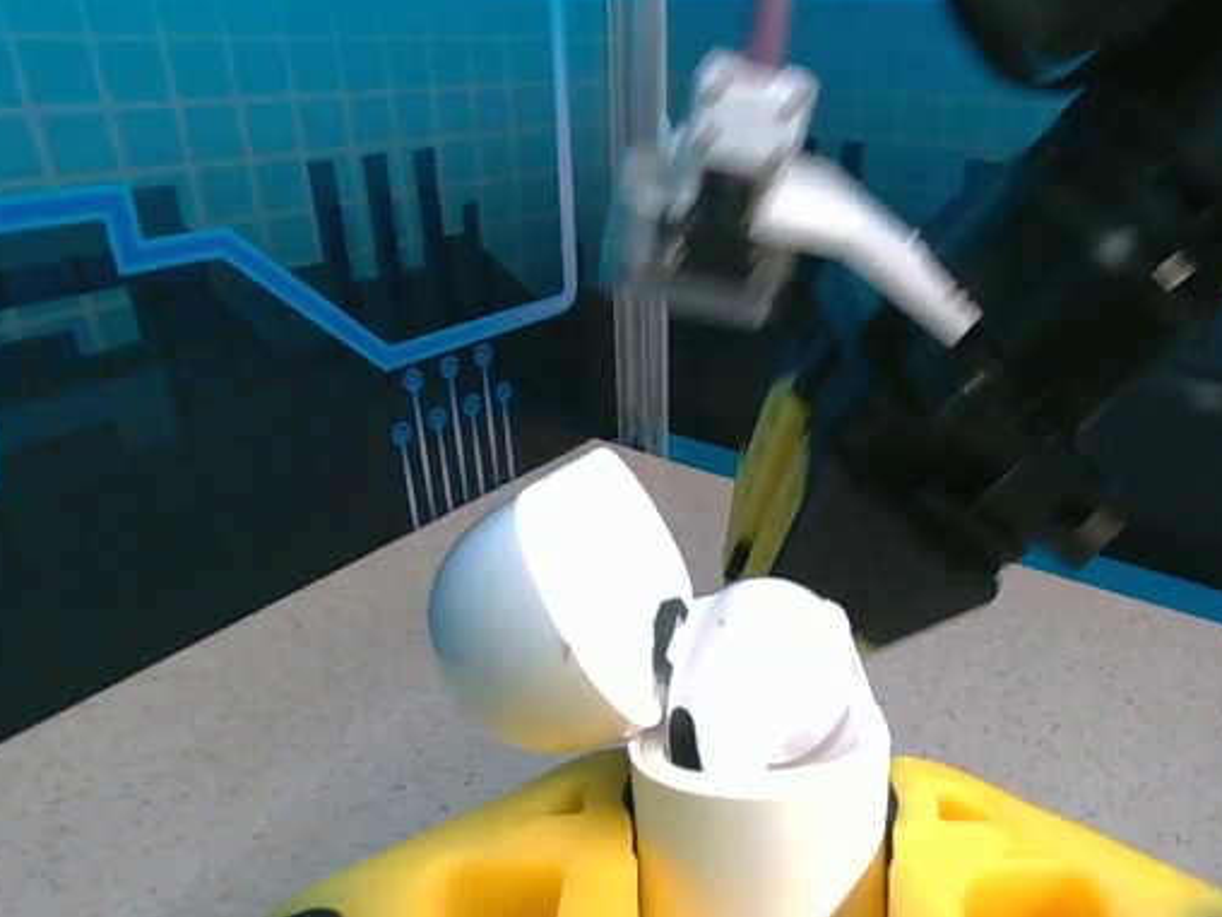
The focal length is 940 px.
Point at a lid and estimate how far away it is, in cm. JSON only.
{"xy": [552, 588], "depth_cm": 7.3}
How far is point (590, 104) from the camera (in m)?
0.822
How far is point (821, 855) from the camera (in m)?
0.069
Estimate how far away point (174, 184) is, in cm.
54.9
